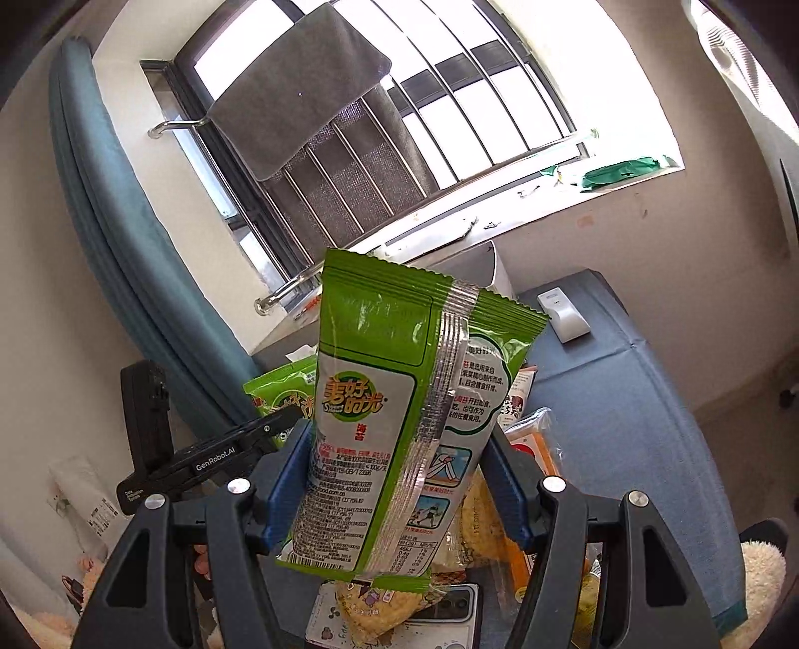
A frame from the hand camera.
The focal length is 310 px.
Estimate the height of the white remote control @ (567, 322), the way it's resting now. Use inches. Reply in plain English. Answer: It's 1.1 inches tall.
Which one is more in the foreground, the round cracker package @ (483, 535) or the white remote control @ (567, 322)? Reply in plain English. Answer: The round cracker package is in front.
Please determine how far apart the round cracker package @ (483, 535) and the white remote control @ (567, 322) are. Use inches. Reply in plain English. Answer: ~11.2 inches
